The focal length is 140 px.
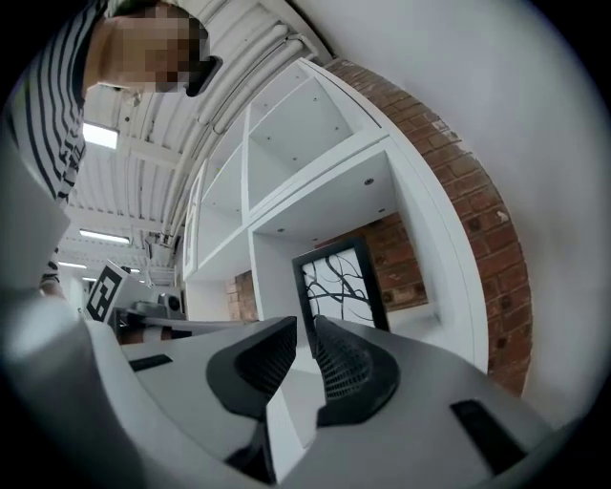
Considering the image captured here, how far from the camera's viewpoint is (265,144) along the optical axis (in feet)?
1.35

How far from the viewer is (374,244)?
41.6 centimetres

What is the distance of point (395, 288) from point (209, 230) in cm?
74.8

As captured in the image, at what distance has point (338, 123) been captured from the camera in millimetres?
382

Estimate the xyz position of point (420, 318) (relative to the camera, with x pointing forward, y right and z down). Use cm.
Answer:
(20.9, 21.4, 13.9)

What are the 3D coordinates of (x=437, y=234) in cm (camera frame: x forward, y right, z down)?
(10.3, 11.9, -0.8)

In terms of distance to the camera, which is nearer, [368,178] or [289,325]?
[289,325]

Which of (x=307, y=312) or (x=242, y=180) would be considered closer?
(x=307, y=312)

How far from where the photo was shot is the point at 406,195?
15.1 centimetres

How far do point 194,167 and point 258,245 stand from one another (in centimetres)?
166.9

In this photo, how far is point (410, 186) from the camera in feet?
0.40

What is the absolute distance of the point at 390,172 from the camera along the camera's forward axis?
0.17 metres

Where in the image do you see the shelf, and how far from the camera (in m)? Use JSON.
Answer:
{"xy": [285, 181], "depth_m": 0.226}

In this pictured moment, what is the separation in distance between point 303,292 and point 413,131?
0.63 metres

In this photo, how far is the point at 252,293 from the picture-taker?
2.454 ft

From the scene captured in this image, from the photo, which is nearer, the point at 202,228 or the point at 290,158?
the point at 290,158

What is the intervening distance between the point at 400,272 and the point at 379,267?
6.2cm

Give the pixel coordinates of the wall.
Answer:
(477, 221)

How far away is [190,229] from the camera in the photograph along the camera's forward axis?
65.0 cm
